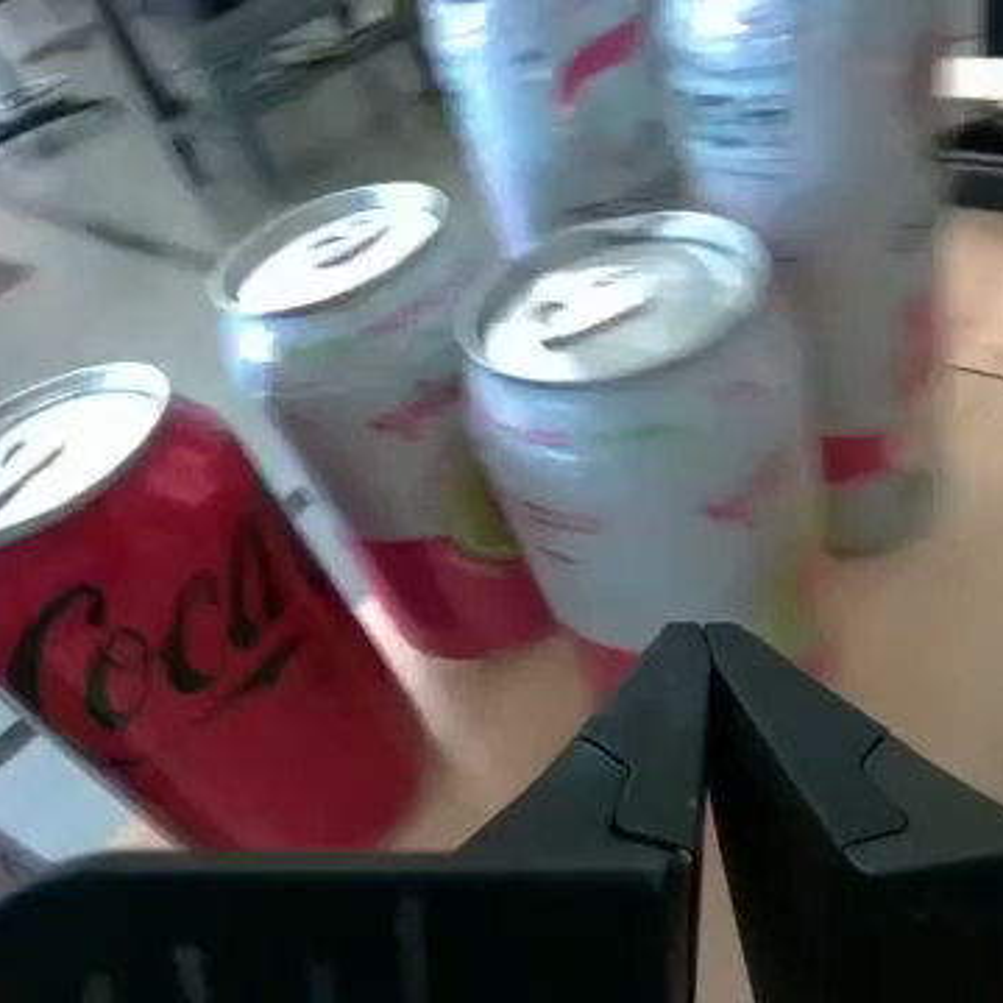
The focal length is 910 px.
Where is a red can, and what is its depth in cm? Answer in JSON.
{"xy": [146, 614], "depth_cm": 15.8}
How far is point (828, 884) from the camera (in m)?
0.06
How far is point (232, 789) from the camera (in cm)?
18.6
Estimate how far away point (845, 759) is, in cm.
7.0
